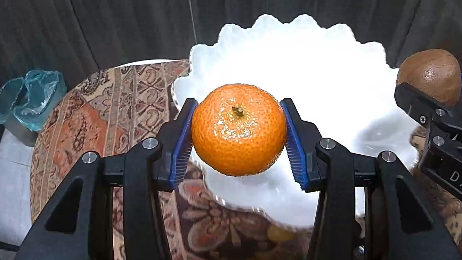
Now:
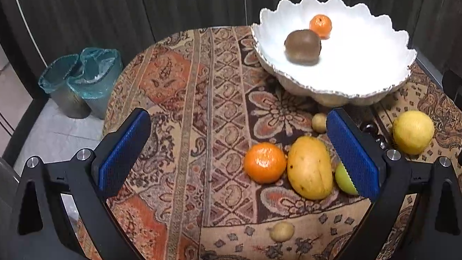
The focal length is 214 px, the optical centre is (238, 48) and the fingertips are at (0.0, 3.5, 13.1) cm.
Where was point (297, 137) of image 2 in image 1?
[248, 251]
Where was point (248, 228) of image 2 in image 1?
out of view
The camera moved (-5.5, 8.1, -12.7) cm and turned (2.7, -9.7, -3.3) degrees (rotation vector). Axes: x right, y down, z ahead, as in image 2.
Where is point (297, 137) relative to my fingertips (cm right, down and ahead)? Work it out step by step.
Same point in image 1: (248, 251)
Lens distortion: too large to triangulate
Depth ~ 24.9 cm
Right of the camera ~ 7.5 cm
Down from the camera ~ 11.2 cm
Offset = (right, down, depth) - fingertips = (7.5, 11.2, 24.9) - (0.0, 3.5, 13.1) = (7.5, 7.7, 11.8) cm
Would the fingertips close on that exact spot? no
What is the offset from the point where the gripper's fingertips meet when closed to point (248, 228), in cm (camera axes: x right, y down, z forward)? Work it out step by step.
Same point in image 1: out of view, so can't triangulate
Depth ~ 15.7 cm
Right of the camera ~ 0.9 cm
Down from the camera ~ 17.9 cm
Offset = (right, down, depth) - fingertips = (0.9, 17.9, 15.7) - (0.0, 3.5, 13.1) = (0.9, 14.4, 2.6) cm
Would the fingertips close on that exact spot? no
